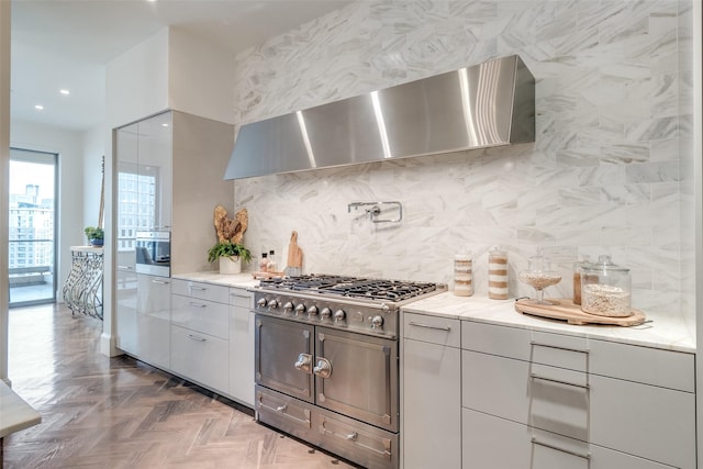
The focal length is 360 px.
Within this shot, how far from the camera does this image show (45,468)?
2.08 metres

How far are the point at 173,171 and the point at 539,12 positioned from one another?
3079mm

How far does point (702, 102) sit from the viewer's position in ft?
3.83

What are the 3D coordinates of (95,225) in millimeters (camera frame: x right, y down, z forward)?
(-4605, -158, 6531)

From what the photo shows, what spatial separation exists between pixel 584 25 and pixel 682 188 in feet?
3.35

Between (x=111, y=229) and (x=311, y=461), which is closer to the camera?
(x=311, y=461)

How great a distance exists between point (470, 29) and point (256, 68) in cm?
220

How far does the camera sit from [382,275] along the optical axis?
9.14 feet

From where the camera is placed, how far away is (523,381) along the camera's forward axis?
5.24 ft

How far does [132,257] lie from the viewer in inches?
148

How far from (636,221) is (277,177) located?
275 cm

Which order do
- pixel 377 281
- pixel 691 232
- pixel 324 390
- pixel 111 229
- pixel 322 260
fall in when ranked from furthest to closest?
pixel 111 229
pixel 322 260
pixel 377 281
pixel 324 390
pixel 691 232

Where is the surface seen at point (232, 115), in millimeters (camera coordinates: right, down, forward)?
(-1264, -1259, 3859)

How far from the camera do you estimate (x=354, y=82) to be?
9.71ft

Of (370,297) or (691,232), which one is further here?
(370,297)

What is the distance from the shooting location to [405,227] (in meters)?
2.67

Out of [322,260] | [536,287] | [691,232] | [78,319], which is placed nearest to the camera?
[691,232]

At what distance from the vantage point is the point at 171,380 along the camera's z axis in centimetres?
333

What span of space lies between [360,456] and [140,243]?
2.94 meters

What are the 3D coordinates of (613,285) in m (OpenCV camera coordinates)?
(1.22, 0.24, 1.69)

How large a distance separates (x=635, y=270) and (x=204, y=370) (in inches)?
120

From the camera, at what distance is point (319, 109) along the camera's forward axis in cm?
269

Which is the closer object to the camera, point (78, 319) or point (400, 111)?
point (400, 111)
